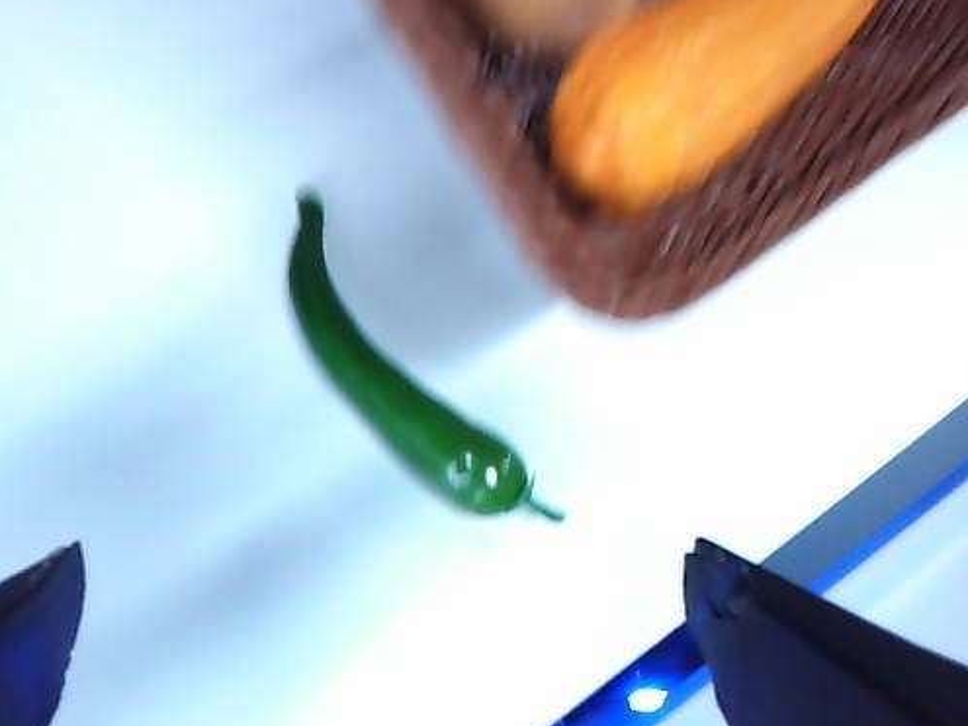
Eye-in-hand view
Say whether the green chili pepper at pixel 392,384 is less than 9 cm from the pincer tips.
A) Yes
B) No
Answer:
B
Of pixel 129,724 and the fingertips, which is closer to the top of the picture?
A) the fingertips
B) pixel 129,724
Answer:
A
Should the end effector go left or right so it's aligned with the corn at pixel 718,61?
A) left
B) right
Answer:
B
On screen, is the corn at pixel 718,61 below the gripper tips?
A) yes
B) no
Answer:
B
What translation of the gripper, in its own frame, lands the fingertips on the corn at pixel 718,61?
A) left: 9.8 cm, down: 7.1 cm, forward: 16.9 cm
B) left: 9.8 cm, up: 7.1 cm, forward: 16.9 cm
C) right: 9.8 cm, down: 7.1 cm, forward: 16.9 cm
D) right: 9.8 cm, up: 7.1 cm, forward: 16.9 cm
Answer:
D
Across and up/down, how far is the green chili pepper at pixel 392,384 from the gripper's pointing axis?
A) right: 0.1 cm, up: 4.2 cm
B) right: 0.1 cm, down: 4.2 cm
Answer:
B
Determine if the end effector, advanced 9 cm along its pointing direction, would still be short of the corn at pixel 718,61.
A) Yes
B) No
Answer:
A
